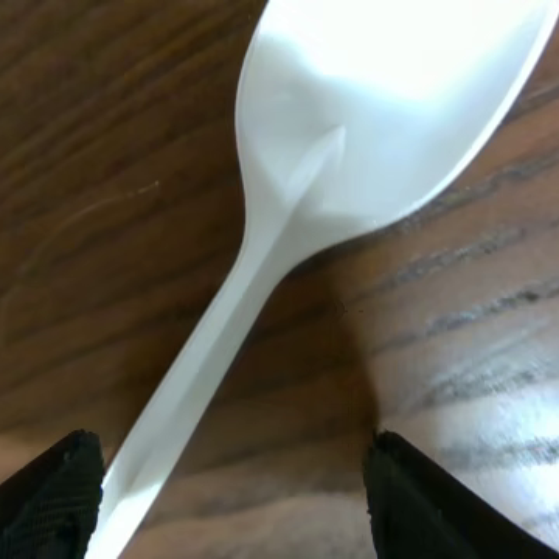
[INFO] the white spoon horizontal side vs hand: right
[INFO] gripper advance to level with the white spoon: 14 mm
